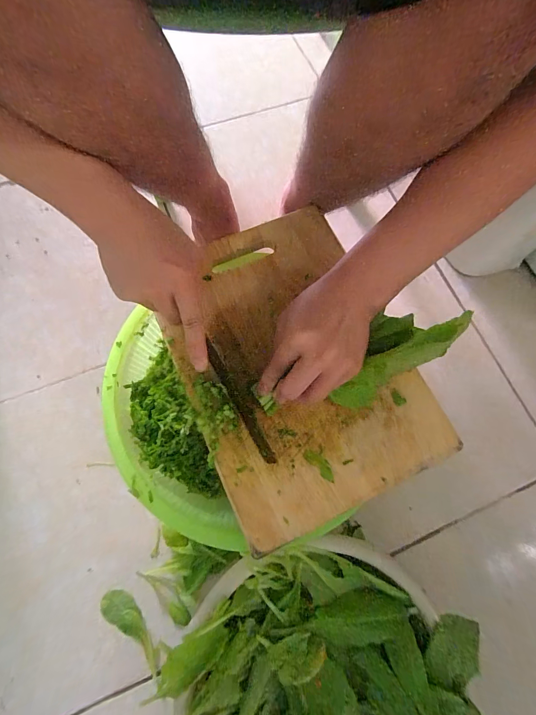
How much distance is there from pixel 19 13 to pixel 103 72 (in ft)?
0.180

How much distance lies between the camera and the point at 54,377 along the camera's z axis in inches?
19.04

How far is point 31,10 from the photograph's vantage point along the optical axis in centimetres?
22.6

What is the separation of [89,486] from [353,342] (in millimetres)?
414

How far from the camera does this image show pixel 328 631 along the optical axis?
32.9 centimetres

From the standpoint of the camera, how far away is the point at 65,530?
43.3cm

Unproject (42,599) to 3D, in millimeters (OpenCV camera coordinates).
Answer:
(-282, 304, 406)

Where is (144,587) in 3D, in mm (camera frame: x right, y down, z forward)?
(-158, 295, 413)

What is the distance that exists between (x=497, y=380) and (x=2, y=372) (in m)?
0.761

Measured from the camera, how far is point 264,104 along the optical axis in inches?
25.87

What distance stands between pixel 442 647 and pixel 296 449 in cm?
23.7

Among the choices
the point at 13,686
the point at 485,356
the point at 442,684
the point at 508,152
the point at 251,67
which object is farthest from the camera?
the point at 251,67

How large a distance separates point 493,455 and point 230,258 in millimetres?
470

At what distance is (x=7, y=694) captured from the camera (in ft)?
1.252

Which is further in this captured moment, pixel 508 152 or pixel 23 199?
pixel 23 199

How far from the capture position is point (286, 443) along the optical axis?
1.104ft

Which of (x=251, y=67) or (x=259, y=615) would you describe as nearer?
(x=259, y=615)

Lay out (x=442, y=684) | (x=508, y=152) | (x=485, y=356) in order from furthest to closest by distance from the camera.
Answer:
(x=485, y=356), (x=442, y=684), (x=508, y=152)

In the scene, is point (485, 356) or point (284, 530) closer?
point (284, 530)

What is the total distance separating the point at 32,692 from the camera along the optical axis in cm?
38.2

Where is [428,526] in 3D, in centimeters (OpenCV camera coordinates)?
(21.9, 23.1, 44.1)

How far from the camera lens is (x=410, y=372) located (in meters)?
0.360

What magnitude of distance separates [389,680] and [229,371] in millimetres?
340
